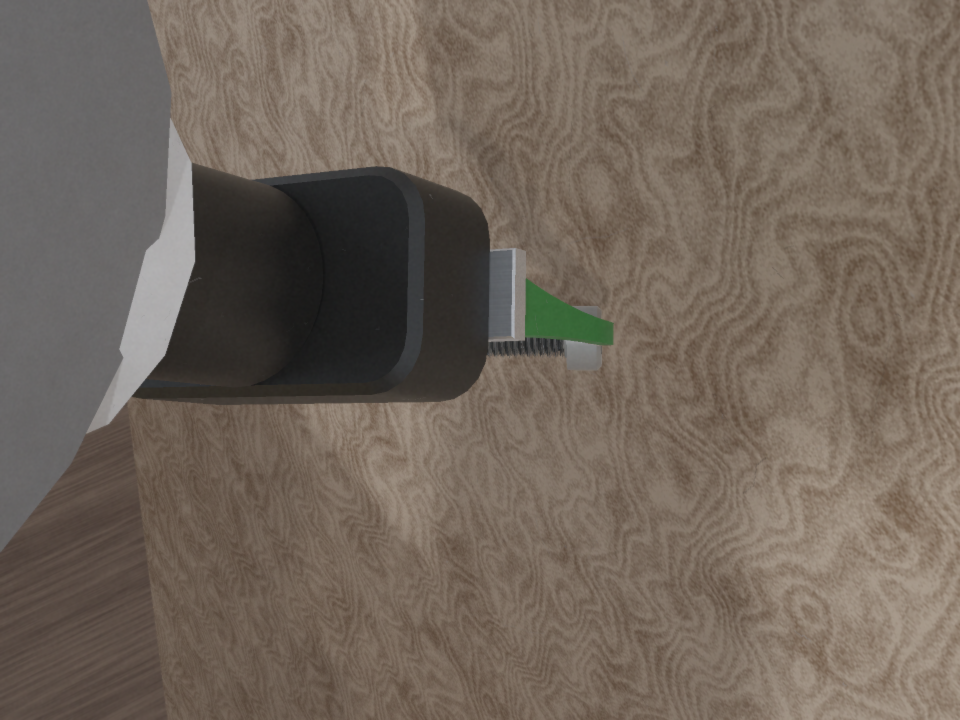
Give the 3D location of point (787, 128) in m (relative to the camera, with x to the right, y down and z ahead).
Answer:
(0.080, -0.060, 0.381)

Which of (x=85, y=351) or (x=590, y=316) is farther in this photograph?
(x=590, y=316)

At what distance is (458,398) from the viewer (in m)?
0.599

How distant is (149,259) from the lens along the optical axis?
237mm

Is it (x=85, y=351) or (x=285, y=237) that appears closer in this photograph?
(x=85, y=351)

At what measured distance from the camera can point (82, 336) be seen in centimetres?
22.4

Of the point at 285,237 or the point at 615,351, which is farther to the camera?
the point at 615,351

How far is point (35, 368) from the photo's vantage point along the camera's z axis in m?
0.214

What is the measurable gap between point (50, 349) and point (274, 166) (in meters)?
0.458

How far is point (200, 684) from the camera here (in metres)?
1.177

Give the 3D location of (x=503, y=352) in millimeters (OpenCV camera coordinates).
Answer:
(7, -2, 424)

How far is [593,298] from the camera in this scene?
488 millimetres

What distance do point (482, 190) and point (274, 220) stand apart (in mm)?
233

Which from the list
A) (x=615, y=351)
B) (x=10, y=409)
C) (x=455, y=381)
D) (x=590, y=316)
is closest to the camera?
(x=10, y=409)

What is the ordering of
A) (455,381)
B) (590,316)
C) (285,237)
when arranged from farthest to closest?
(590,316), (455,381), (285,237)

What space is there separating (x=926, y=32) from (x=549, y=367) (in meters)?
0.224

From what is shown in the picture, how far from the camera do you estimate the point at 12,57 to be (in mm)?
182

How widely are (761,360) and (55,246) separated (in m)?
0.261

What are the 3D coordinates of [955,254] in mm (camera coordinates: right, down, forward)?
(114, -25, 350)

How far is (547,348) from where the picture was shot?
1.379 ft

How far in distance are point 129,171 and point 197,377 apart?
80 millimetres

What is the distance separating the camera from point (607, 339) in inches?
15.91

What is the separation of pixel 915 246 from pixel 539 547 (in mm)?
265
